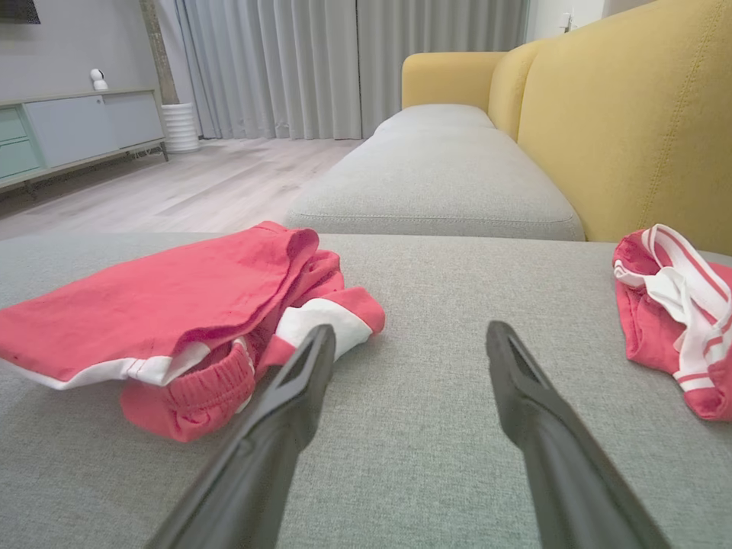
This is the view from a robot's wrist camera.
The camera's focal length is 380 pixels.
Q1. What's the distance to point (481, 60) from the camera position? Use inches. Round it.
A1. approximately 102 in

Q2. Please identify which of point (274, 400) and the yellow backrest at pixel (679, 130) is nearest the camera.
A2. point (274, 400)

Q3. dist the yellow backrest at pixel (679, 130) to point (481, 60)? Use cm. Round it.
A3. approximately 249 cm

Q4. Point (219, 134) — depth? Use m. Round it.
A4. approximately 4.12 m

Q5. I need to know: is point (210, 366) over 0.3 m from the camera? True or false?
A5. false

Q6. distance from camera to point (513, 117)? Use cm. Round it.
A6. approximately 160 cm

